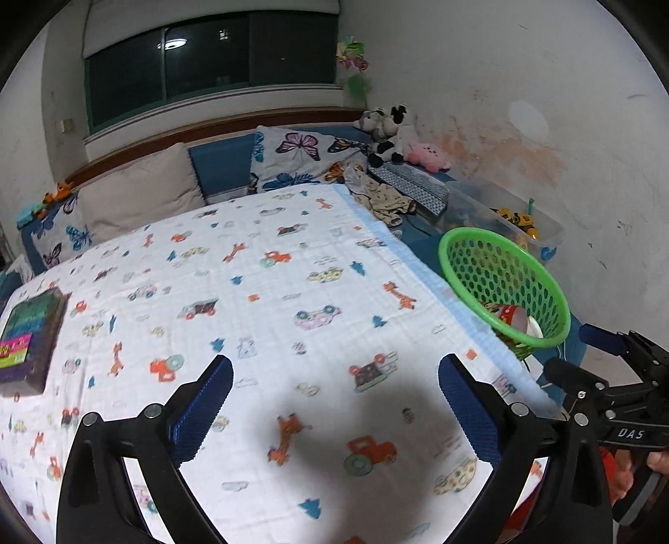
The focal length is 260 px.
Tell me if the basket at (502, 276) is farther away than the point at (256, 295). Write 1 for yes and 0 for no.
1
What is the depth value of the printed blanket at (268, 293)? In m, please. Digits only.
0.321
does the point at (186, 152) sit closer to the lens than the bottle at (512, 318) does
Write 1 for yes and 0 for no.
0
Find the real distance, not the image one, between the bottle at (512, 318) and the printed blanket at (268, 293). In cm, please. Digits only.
32.8
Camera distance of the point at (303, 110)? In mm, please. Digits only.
1398
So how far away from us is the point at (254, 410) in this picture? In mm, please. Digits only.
207
